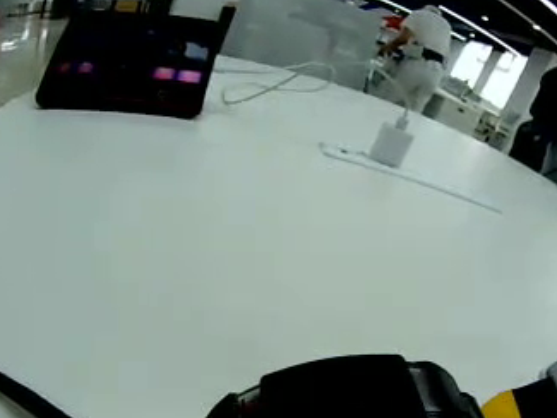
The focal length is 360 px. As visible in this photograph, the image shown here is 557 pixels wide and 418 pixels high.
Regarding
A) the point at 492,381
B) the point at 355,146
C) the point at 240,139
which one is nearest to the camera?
the point at 492,381

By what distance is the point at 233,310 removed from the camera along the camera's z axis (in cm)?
19.6

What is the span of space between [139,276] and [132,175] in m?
0.125

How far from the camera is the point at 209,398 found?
0.145 m

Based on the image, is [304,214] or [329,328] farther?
[304,214]

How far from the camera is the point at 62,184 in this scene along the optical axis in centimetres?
26.2

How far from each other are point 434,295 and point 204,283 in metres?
0.173

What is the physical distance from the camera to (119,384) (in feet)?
0.456

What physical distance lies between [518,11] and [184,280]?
5649 mm

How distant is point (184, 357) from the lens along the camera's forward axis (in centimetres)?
16.1

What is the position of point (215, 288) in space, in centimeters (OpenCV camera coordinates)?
(-3.8, 4.5, 20.7)

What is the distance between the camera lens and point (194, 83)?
1.448 feet

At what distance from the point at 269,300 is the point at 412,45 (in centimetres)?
262.9

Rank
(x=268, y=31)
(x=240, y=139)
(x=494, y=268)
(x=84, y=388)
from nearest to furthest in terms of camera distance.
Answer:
(x=84, y=388), (x=494, y=268), (x=240, y=139), (x=268, y=31)

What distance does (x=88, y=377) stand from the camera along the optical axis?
0.449ft

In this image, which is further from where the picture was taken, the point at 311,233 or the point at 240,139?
the point at 240,139

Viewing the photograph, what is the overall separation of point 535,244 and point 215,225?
0.459 metres

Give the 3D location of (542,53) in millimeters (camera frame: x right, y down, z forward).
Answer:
(4095, -2913, 4494)

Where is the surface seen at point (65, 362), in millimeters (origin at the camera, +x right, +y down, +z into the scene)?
(-105, 64, 140)

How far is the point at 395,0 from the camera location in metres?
5.444

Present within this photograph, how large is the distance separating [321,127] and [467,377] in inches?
17.29

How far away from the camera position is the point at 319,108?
2.196ft
